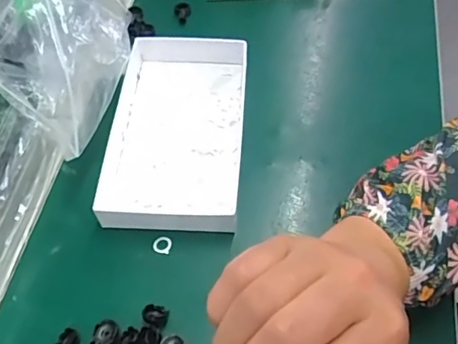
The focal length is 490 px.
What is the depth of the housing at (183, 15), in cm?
47.5
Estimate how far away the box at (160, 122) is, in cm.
38.9
